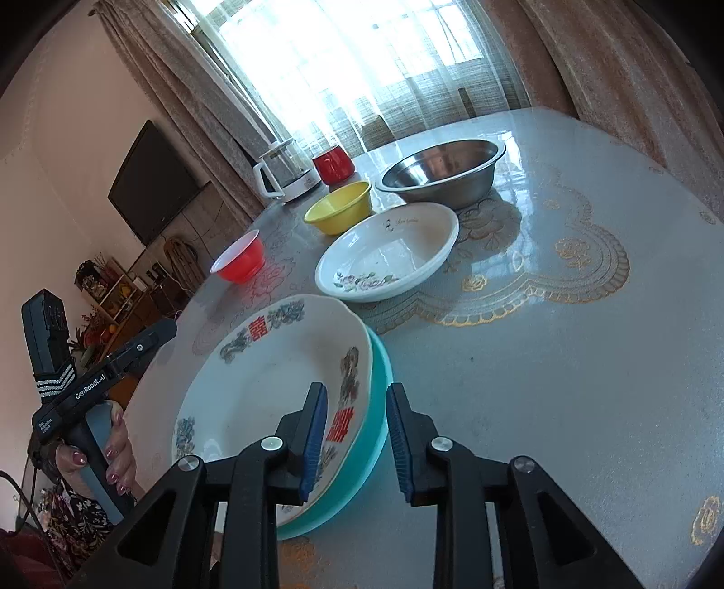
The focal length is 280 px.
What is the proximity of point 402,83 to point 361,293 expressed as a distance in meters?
1.016

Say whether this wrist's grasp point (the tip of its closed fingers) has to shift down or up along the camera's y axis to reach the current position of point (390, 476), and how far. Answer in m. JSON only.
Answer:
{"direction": "down", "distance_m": 0.057}

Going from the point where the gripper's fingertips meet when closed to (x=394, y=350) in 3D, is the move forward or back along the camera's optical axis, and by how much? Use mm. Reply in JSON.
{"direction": "forward", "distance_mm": 77}

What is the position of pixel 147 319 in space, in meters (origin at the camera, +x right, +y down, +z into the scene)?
(-2.088, 0.039, 2.221)

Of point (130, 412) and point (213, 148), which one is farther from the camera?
point (213, 148)

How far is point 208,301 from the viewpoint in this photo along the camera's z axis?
50.9cm

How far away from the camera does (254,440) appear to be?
0.199 m

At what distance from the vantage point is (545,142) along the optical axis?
1.061 ft

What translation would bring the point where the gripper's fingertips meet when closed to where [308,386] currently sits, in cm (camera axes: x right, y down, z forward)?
(-3.8, 1.9, 8.1)

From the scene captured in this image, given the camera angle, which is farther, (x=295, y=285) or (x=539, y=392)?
(x=295, y=285)

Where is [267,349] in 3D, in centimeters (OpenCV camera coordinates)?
(-8.2, 3.1, 24.7)

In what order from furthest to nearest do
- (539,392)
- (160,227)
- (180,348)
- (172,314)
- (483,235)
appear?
(172,314), (160,227), (180,348), (483,235), (539,392)

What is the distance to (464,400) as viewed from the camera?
0.501 feet

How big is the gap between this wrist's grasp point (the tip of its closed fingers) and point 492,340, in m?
0.101

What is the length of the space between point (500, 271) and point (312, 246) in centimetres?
29.3

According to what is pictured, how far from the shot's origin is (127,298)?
7.419 ft

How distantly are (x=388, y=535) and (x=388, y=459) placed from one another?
4.8 cm

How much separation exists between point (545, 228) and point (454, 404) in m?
0.188

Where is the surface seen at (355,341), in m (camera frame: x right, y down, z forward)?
(0.000, 0.016, 0.175)

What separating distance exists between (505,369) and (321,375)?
5.17 inches

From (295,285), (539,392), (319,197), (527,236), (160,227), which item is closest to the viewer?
(539,392)

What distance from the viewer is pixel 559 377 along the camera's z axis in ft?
0.419

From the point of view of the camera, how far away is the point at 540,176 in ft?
0.870

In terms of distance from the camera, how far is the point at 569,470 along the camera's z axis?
3.63 inches

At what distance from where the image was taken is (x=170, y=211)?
4.849 ft

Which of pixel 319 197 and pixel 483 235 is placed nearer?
pixel 483 235

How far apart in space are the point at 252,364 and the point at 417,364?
0.154 metres
